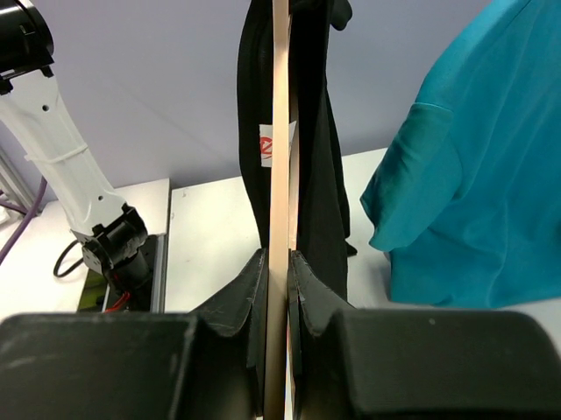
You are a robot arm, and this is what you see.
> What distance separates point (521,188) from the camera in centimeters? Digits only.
48.2
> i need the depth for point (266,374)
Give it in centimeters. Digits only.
10.2
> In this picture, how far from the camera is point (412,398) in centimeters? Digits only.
2.9
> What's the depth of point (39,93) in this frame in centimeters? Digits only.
35.7
